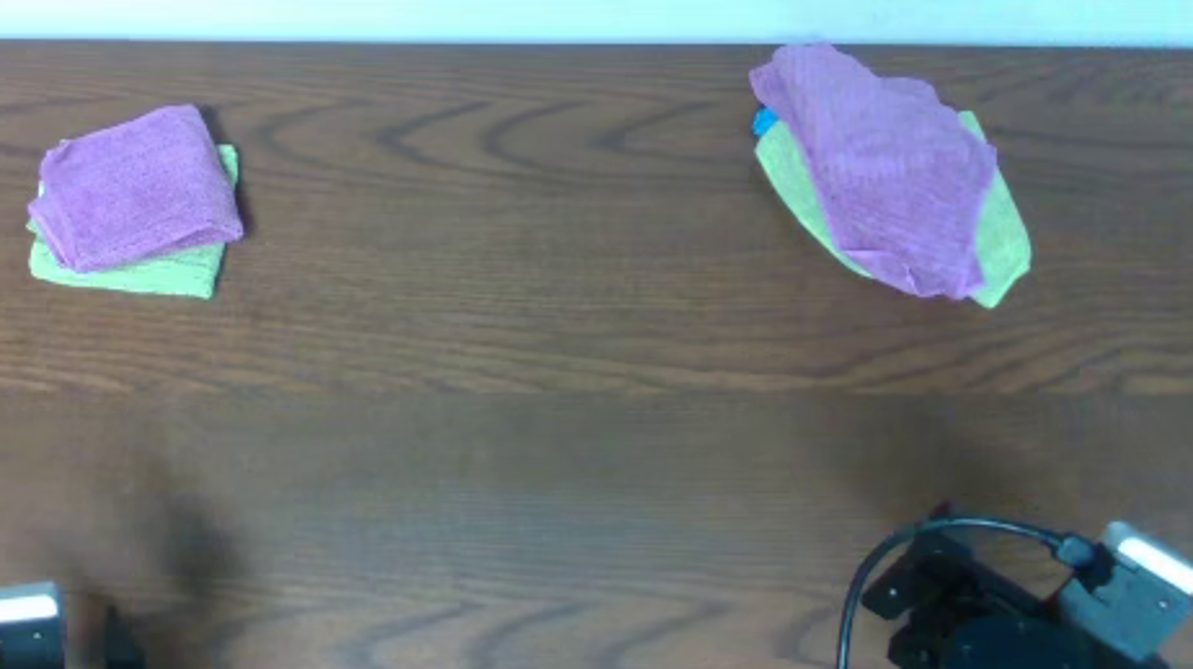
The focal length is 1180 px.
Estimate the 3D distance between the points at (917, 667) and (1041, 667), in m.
0.139
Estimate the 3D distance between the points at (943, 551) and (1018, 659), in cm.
11.1
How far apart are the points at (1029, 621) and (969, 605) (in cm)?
7.8
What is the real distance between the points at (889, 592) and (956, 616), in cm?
4.1
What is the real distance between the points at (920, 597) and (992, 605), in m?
0.041
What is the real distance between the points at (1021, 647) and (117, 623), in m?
0.507
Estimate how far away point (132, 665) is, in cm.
69.3
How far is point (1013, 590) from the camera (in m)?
0.594
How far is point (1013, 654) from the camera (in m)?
0.493
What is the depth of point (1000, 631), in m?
0.504
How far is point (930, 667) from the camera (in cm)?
61.8
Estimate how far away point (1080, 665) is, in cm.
48.2
